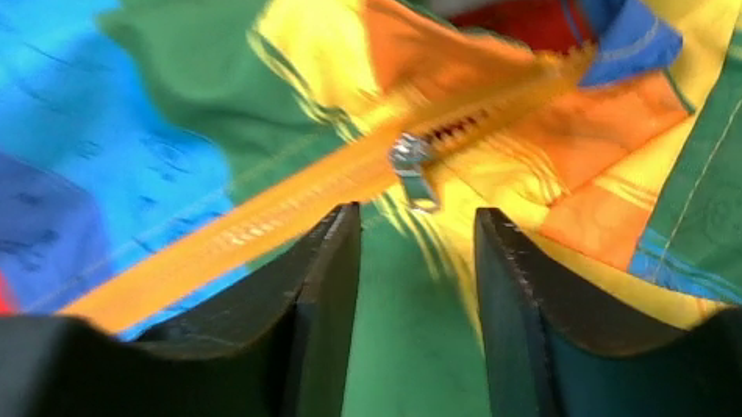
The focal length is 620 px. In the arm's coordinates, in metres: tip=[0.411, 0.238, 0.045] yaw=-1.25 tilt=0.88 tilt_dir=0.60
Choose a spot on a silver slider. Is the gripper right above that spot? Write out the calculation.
Silver slider: pixel (414, 164)
Where the gripper would land: (435, 210)
Gap right in the image ≈ -0.003 m
Gap up in the image ≈ 0.013 m
Image right, in the arm's axes = (cos(yaw), sin(yaw)) = (cos(-1.25), sin(-1.25)) = (0.315, -0.949)
Image up, in the arm's axes = (-sin(yaw), cos(yaw)) = (0.949, 0.315)
Move = gap right × image right + gap up × image up = -0.003 × (0.315, -0.949) + 0.013 × (0.949, 0.315) = (0.011, 0.007) m
Goal = tip + move = (0.411, 0.238) + (0.011, 0.007) = (0.422, 0.245) m
Length of the move = √(0.011² + 0.007²) = 0.013 m
Lined up (within 0.02 m)? 0.013 < 0.02, so yes
